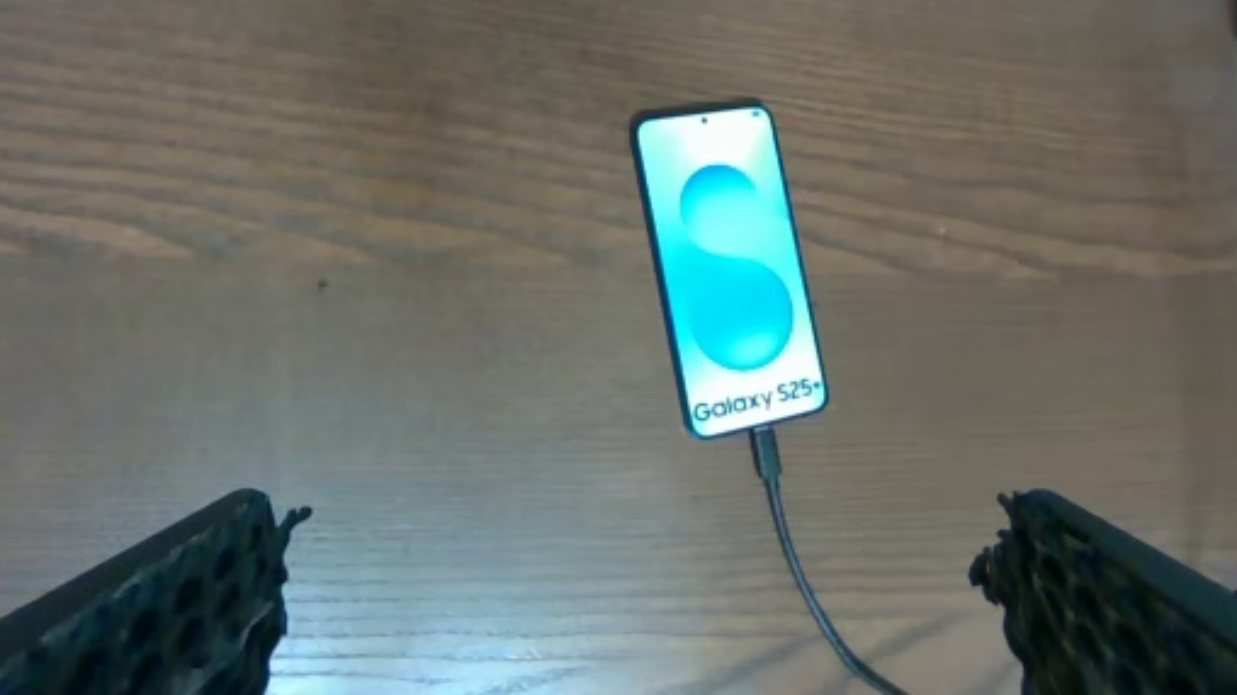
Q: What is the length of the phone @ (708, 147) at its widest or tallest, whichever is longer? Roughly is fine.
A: About 16 centimeters
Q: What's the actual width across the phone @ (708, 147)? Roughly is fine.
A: About 8 centimeters
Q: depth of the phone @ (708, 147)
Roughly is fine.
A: About 39 centimeters
